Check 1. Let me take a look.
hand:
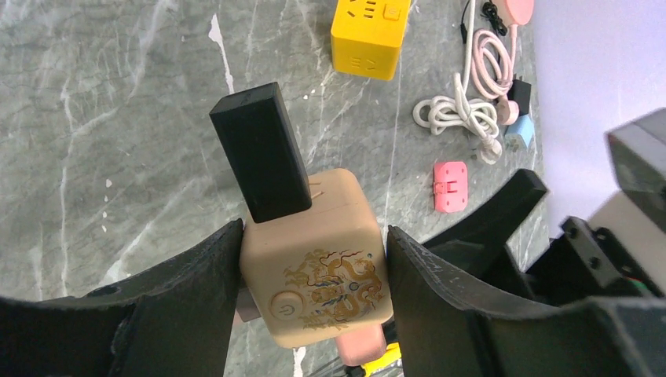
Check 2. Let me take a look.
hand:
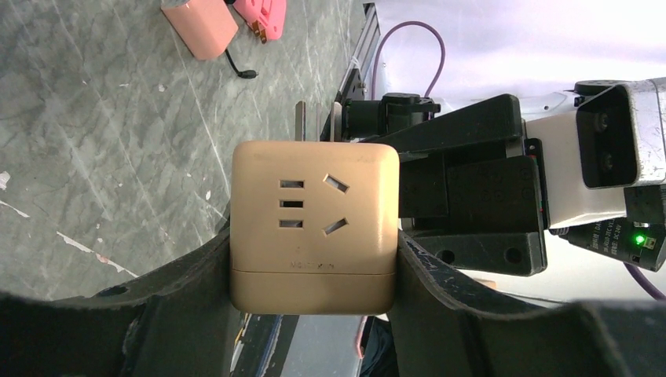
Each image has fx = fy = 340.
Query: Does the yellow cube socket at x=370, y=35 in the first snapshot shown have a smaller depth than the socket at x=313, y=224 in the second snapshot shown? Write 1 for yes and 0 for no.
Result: 0
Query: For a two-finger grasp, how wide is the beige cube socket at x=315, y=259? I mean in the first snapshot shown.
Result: 5.5 centimeters
